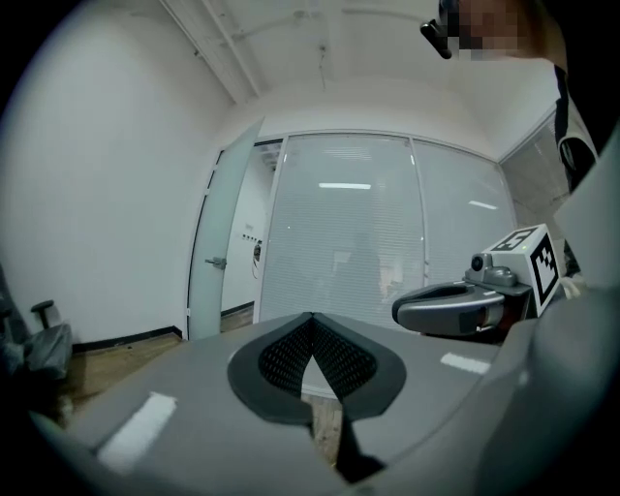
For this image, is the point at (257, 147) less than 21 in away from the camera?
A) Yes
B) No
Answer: B
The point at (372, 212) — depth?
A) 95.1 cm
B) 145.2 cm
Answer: A
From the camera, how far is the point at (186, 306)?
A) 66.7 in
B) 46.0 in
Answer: B
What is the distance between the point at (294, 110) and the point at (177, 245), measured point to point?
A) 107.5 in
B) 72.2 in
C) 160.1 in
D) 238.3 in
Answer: B
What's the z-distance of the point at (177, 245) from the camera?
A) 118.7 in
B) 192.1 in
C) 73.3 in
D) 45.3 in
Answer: D
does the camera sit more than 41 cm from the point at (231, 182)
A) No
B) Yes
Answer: B
